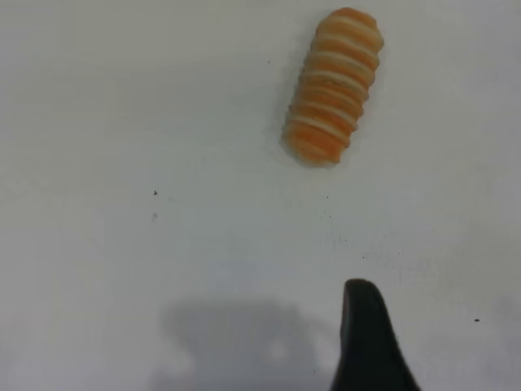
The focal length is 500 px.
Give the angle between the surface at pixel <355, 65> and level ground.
around 15 degrees
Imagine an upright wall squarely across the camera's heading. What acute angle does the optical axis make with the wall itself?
around 14 degrees
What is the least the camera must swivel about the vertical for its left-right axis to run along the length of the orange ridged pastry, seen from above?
around 72 degrees
